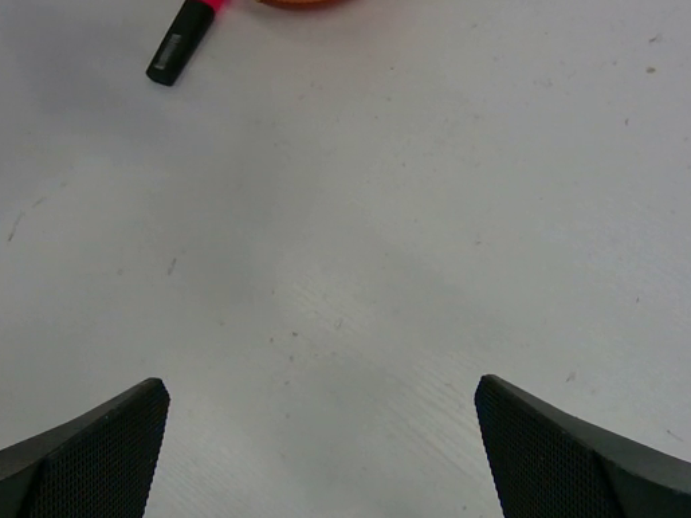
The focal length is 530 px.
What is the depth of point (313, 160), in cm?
37.9
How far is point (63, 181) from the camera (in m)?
0.399
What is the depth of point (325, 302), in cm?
34.6
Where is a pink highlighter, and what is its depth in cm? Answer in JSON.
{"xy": [200, 7], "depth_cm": 41.4}
